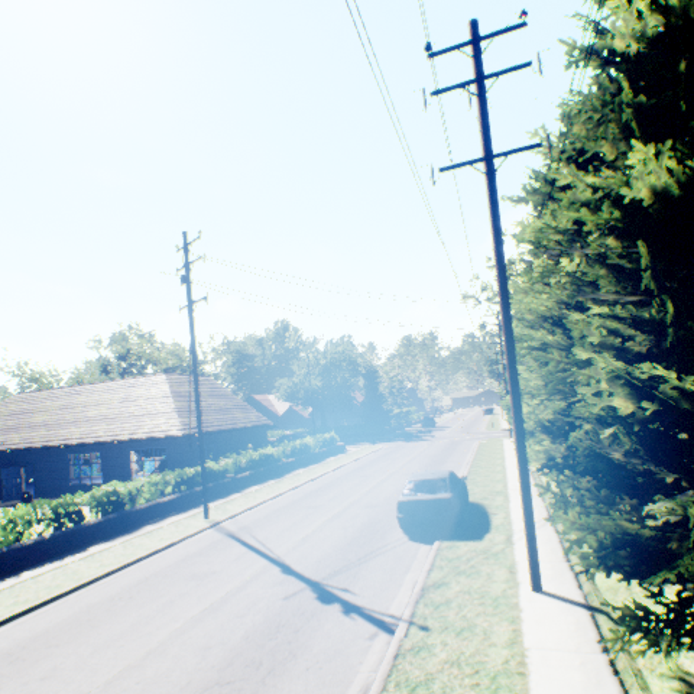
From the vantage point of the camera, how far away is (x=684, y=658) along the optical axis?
21.5 feet

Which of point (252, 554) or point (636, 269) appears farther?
point (252, 554)

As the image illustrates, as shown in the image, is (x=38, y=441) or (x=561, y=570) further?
(x=38, y=441)

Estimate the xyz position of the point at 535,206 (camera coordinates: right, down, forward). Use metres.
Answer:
(7.13, -5.22, 18.34)

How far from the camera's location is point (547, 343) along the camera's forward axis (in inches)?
471

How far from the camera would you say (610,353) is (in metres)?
7.26

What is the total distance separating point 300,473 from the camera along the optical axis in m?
29.8

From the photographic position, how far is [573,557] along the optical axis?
420 inches

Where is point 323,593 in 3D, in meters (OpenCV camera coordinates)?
(-0.54, 5.57, 9.93)

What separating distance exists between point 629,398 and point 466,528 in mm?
9051

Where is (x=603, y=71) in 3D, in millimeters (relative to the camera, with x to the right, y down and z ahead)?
(3704, -3934, 7212)

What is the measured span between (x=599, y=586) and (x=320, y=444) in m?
31.6

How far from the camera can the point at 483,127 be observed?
10.3 metres

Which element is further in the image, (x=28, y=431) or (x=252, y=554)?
(x=28, y=431)

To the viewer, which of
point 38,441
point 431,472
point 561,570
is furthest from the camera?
point 38,441

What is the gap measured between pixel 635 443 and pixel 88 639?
34.0ft

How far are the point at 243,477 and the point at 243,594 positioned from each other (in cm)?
1648

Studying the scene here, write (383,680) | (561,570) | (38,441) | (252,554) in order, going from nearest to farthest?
1. (383,680)
2. (561,570)
3. (252,554)
4. (38,441)

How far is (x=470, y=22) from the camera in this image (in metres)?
10.6

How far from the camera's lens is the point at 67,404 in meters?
33.3

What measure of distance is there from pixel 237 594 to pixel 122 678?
339 cm

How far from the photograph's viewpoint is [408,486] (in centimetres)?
1470

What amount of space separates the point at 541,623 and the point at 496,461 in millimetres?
20566
